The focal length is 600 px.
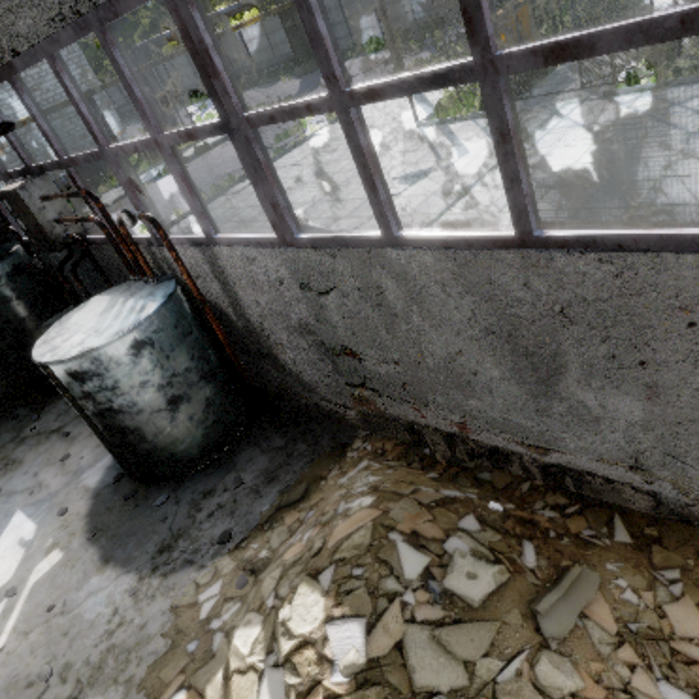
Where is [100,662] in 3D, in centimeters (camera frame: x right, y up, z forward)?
(-248, -314, 610)

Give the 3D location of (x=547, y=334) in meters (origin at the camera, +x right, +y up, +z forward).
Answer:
(1.53, 0.11, 4.58)

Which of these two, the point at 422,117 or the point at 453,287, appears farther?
the point at 422,117

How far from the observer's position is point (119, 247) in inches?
330

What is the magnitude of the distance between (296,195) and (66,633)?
13.7 meters

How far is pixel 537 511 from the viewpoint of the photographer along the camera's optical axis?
18.0ft

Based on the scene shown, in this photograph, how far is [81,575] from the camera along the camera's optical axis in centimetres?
731

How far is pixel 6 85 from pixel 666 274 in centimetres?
3790

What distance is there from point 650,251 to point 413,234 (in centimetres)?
188

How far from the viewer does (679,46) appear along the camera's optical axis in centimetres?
1536

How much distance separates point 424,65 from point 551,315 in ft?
83.7

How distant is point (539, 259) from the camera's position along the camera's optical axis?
4.20 m

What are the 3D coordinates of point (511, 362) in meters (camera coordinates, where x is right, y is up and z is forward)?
(1.38, -0.11, 5.04)

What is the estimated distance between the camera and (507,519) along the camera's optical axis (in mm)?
5251

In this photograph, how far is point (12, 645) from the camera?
22.2ft

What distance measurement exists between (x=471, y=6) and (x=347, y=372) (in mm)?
4138

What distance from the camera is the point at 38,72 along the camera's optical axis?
3392 centimetres

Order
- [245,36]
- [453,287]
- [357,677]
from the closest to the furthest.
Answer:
1. [357,677]
2. [453,287]
3. [245,36]

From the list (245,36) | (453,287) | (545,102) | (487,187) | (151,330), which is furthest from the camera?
(245,36)

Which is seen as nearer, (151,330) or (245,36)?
(151,330)

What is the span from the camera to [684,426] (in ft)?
14.0

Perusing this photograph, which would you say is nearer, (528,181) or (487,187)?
(528,181)

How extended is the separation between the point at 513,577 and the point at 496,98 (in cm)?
346
